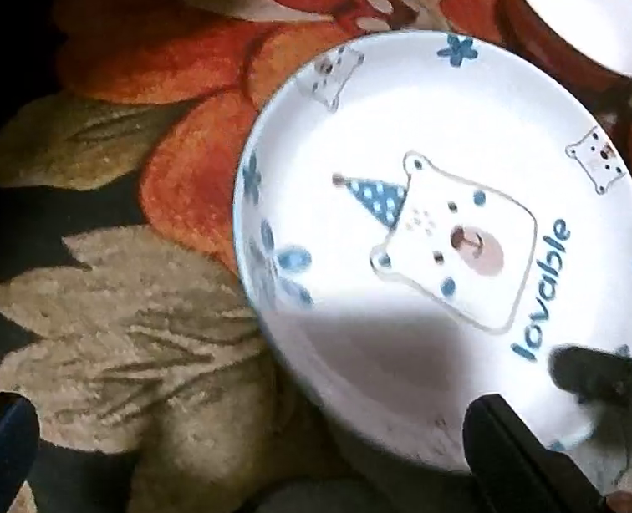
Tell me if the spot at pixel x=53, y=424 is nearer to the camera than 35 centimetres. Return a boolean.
true
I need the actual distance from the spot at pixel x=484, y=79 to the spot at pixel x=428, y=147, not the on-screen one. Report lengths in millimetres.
44 millimetres
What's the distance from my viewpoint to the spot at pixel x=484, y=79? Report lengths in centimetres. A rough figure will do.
22 centimetres
